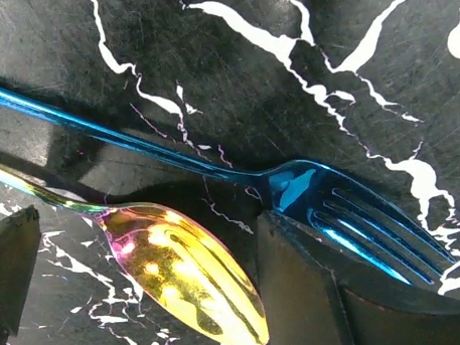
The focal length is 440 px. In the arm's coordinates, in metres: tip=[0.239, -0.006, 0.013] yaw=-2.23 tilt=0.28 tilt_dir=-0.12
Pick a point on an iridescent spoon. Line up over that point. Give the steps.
Iridescent spoon: pixel (172, 255)
Going straight down, the gripper lands at: (142, 218)
Error right in the picture: about 0.012 m
Error up in the picture: about -0.009 m
Picture right, in the arm's axes = (cos(yaw), sin(yaw)) = (cos(-2.23), sin(-2.23)) = (-0.612, -0.790)
Picture up, in the arm's axes = (-sin(yaw), cos(yaw)) = (0.790, -0.612)
Move = error right * picture right + error up * picture up = 0.012 * (-0.612, -0.790) + (-0.009) * (0.790, -0.612) = (-0.014, -0.004) m
Goal = tip + move = (0.239, -0.006) + (-0.014, -0.004) = (0.225, -0.010) m
Length of the move = sqrt((-0.014)^2 + (-0.004)^2) = 0.015 m
Lined up already (within 0.02 m)? 0.015 < 0.02, so yes
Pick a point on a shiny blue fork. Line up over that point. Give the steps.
Shiny blue fork: pixel (308, 192)
Going straight down, the gripper lands at: (142, 218)
Error right in the picture: about 0.054 m
Error up in the picture: about 0.014 m
Picture right, in the arm's axes = (cos(yaw), sin(yaw)) = (cos(-2.23), sin(-2.23)) = (-0.612, -0.790)
Picture up, in the arm's axes = (-sin(yaw), cos(yaw)) = (0.790, -0.612)
Move = error right * picture right + error up * picture up = 0.054 * (-0.612, -0.790) + 0.014 * (0.790, -0.612) = (-0.022, -0.051) m
Goal = tip + move = (0.239, -0.006) + (-0.022, -0.051) = (0.217, -0.057) m
Length of the move = sqrt((-0.022)^2 + (-0.051)^2) = 0.056 m
Lined up already (within 0.02 m)? 0.056 >= 0.02, so no
